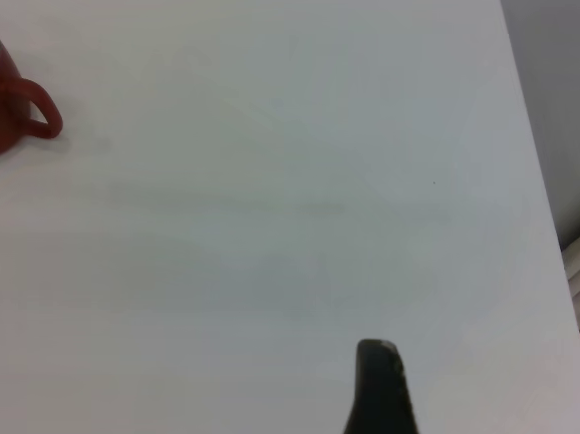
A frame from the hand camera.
the spot at (3, 173) z distance from camera (millimeters) ... 530
the spot at (376, 114) distance from viewpoint (millimeters) ... 607
lens-to-spot at (124, 277) distance (millimeters) ... 495
estimated 3D distance, the spot at (283, 107) to the spot at (401, 111) (millimeters) ... 119
3D distance between the spot at (3, 173) and the spot at (124, 277) (millimeters) ... 148
range to the spot at (283, 107) (millimeters) ... 598
estimated depth of the spot at (64, 25) (millimeters) ... 620
